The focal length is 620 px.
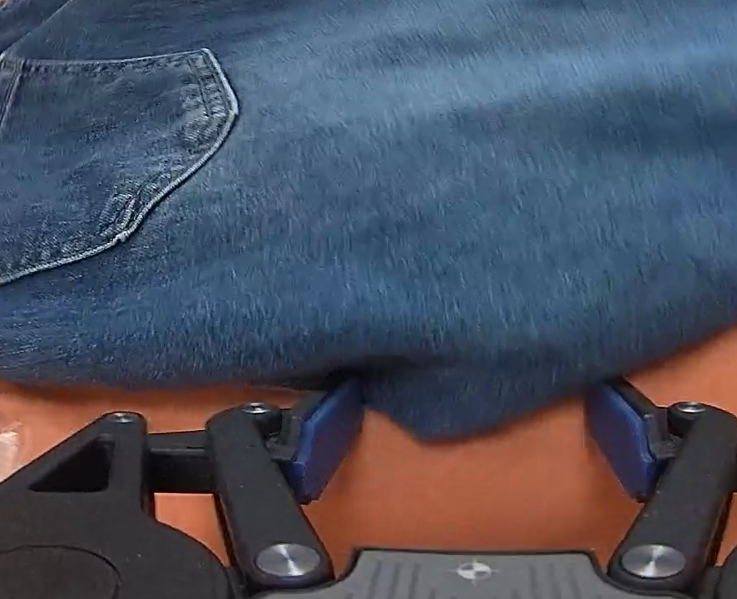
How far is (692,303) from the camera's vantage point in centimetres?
14.6

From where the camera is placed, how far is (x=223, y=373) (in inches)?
6.53

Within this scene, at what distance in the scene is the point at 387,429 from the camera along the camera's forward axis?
0.165 m

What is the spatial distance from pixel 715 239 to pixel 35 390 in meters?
0.222

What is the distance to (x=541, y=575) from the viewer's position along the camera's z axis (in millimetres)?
61

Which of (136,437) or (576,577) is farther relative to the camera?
(136,437)

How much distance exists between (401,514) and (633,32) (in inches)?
7.40

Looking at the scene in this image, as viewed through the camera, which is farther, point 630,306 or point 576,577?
point 630,306

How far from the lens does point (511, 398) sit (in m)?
0.152

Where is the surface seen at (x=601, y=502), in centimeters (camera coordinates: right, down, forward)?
(5.6, 5.2, 14.2)

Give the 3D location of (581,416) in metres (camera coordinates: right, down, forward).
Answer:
(0.053, 0.031, 0.151)

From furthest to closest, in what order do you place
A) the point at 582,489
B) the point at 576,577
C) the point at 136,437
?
the point at 582,489 → the point at 136,437 → the point at 576,577

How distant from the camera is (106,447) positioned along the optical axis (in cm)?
9.3

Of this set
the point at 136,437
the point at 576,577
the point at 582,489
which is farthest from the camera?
the point at 582,489

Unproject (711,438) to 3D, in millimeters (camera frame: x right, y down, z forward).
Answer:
(52, 23, 85)

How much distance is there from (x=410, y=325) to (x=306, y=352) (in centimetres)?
2.8

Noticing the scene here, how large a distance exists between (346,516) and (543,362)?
6.5cm

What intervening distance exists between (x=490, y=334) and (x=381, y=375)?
3.1 cm

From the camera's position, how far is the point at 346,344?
157 millimetres

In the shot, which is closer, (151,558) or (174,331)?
(151,558)

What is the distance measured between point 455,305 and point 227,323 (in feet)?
0.197

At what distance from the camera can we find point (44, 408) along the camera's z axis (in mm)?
193

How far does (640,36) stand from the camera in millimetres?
203
